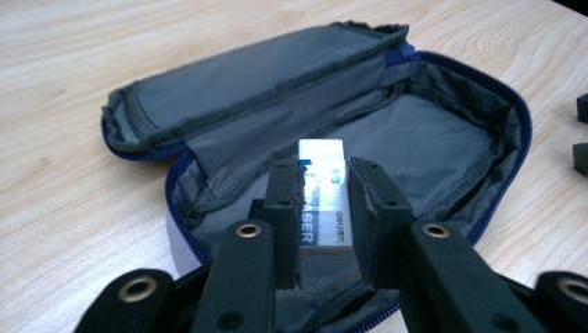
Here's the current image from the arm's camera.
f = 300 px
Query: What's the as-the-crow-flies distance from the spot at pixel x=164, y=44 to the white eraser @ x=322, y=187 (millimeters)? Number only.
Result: 234
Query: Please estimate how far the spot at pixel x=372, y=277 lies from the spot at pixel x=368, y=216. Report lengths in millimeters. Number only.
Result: 16
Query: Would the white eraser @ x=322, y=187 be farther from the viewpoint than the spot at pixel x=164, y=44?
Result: No
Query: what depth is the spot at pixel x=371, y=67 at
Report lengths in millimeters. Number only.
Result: 212
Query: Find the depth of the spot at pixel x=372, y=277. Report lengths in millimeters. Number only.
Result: 80
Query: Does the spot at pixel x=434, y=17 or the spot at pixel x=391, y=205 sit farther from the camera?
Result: spot at pixel x=434, y=17
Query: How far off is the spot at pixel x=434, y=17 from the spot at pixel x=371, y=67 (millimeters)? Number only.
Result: 184
